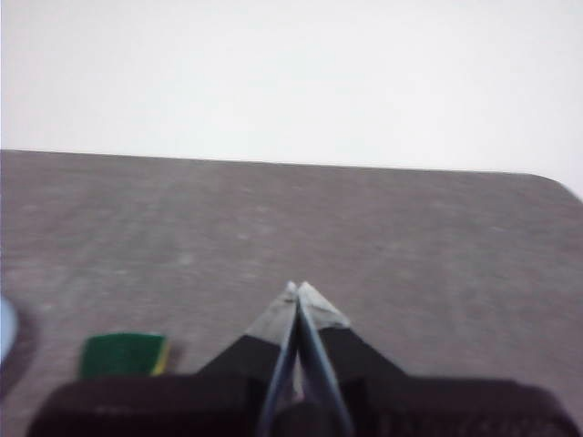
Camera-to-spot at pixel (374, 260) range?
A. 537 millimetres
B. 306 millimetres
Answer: A.
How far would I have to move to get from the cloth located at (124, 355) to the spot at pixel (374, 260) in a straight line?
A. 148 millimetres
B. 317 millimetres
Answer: B.
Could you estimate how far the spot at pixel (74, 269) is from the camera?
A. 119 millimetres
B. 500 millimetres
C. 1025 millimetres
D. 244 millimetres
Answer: B.
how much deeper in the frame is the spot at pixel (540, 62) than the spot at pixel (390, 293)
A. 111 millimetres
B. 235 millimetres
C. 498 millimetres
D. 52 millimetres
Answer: B.
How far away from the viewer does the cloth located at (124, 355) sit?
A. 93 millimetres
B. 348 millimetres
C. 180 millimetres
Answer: B.
